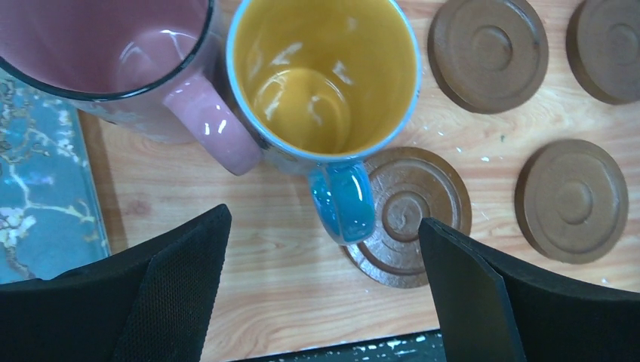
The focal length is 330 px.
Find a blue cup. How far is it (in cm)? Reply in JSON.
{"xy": [325, 72], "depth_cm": 23.5}
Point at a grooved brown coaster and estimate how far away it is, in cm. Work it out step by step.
Position in the image: (572, 199)
Endpoints: (571, 139), (571, 262)
Span in pixels = 262 - 139 = 123 px
True span ≈ 10.8 cm
Distance from the camera = focal length · true span / span in pixels = 330 · 10.8 / 123 = 29.0 cm
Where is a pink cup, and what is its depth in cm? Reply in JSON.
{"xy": [121, 56], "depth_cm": 21.6}
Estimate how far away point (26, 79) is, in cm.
11.3
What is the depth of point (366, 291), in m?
0.26
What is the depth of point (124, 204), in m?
0.22
